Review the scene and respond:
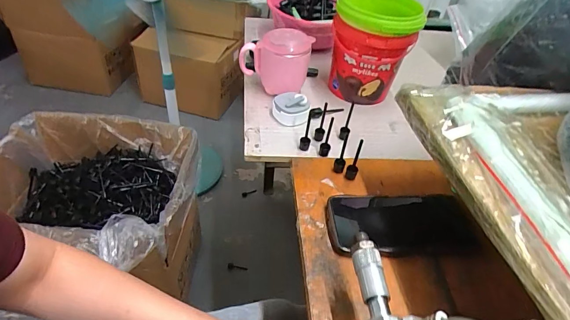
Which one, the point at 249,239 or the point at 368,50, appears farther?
the point at 249,239

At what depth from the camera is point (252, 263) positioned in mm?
1126

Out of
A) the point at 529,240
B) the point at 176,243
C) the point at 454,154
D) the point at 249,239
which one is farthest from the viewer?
the point at 249,239

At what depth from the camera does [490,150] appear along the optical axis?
29.5 cm

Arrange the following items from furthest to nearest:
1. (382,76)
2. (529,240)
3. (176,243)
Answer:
(176,243)
(382,76)
(529,240)

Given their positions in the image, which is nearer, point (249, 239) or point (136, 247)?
point (136, 247)

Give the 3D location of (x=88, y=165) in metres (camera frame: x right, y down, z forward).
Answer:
(-0.507, 0.014, 0.903)

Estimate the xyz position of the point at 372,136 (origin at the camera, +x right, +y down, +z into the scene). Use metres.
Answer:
(0.139, -0.038, 0.555)

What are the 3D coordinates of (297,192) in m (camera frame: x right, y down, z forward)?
(0.016, 0.041, 0.441)

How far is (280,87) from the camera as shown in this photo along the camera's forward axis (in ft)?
2.113

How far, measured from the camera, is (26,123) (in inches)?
35.48

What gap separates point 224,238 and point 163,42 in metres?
0.666

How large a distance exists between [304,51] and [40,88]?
1795 millimetres

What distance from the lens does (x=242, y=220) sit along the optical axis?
4.255 feet

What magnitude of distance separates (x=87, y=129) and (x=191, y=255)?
44.7cm

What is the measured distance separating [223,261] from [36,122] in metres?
0.669

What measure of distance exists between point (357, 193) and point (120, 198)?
661 mm

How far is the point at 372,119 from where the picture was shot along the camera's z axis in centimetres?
58.5

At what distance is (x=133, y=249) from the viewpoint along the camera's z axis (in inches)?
25.88

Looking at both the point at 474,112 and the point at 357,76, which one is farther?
the point at 357,76

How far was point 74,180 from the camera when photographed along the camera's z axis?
861 millimetres

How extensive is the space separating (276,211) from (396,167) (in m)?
0.840

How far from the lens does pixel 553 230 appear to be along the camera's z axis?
0.232 m
